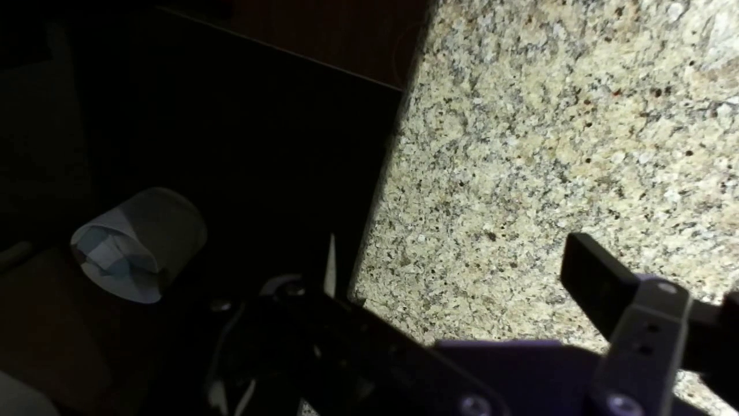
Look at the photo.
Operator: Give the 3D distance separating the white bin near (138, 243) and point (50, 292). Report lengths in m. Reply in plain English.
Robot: The direct distance between the white bin near (138, 243) and point (50, 292) works out to 0.57 metres.
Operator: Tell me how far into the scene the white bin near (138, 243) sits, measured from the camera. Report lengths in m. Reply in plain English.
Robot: From the look of it, the white bin near (138, 243) is 1.50 metres from the camera.
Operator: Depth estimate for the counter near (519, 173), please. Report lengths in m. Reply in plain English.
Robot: From where the picture was taken, the counter near (519, 173) is about 0.40 metres away.
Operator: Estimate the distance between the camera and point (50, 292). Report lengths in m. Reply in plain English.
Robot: Seen from the camera, point (50, 292) lies at a depth of 1.72 metres.
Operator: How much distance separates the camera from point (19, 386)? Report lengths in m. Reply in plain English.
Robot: Point (19, 386) is at a depth of 1.80 metres.
